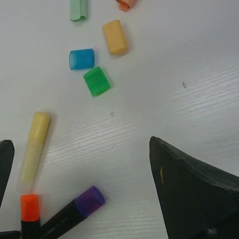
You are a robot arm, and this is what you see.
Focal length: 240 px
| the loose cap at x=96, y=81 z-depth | 11.8 inches |
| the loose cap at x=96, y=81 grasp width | 1.1 inches |
